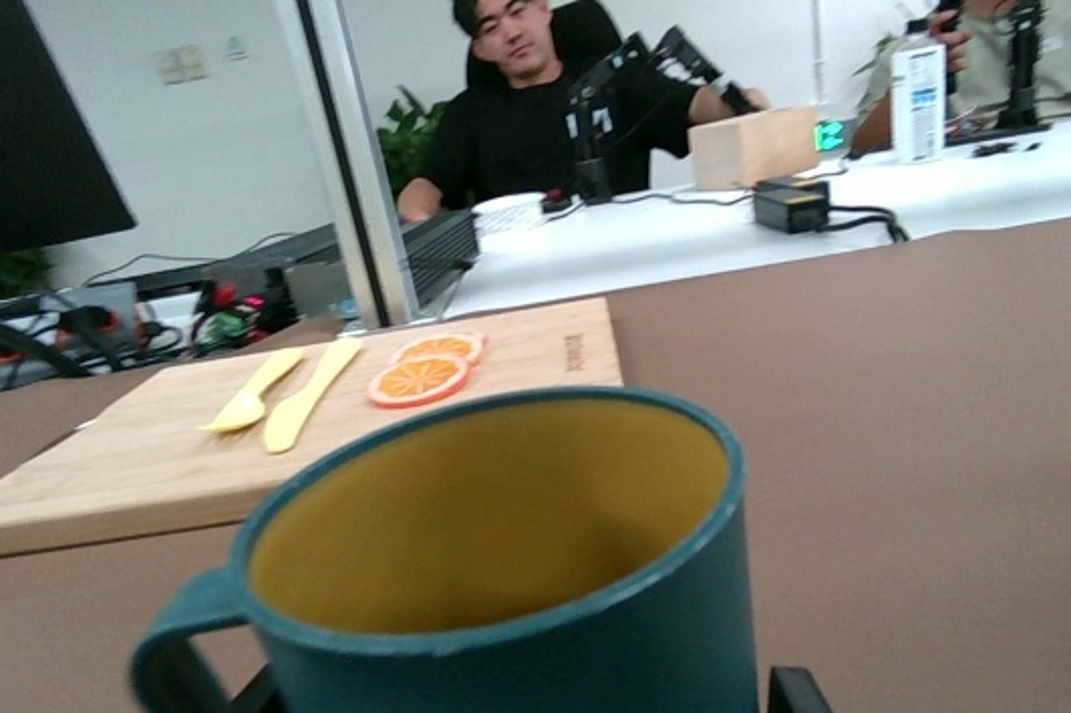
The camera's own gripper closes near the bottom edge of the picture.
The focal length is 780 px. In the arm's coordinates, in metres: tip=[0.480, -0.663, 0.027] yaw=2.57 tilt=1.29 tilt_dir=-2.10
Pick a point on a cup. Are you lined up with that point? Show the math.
Cup: pixel (492, 597)
Spot straight below the gripper: (537, 710)
Offset right in the picture ≈ -0.004 m
Offset up in the picture ≈ 0.001 m
Picture right, in the arm's axes = (cos(yaw), sin(yaw)) = (cos(2.57), sin(2.57)) = (-0.841, 0.541)
Picture up, in the arm's axes = (-sin(yaw), cos(yaw)) = (-0.541, -0.841)
Move = offset right * picture right + offset up * picture up = -0.004 * (-0.841, 0.541) + 0.001 * (-0.541, -0.841) = (0.003, -0.003) m
Goal = tip + move = (0.480, -0.663) + (0.003, -0.003) = (0.483, -0.666) m
Distance to move = sqrt(0.003^2 + (-0.003)^2) = 0.004 m
Lined up (within 0.02 m)? 0.004 < 0.02, so yes
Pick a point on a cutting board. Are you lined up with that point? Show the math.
Cutting board: pixel (139, 472)
Spot straight below the gripper: (537, 710)
Offset right in the picture ≈ -0.213 m
Offset up in the picture ≈ 0.215 m
Picture right, in the arm's axes = (cos(yaw), sin(yaw)) = (cos(2.57), sin(2.57)) = (-0.841, 0.541)
Picture up, in the arm's axes = (-sin(yaw), cos(yaw)) = (-0.541, -0.841)
Move = offset right * picture right + offset up * picture up = -0.213 * (-0.841, 0.541) + 0.215 * (-0.541, -0.841) = (0.063, -0.296) m
Goal = tip + move = (0.480, -0.663) + (0.063, -0.296) = (0.543, -0.959) m
Distance to move = sqrt(0.063^2 + (-0.296)^2) = 0.303 m
Lined up (within 0.02 m)? 0.303 >= 0.02, so no
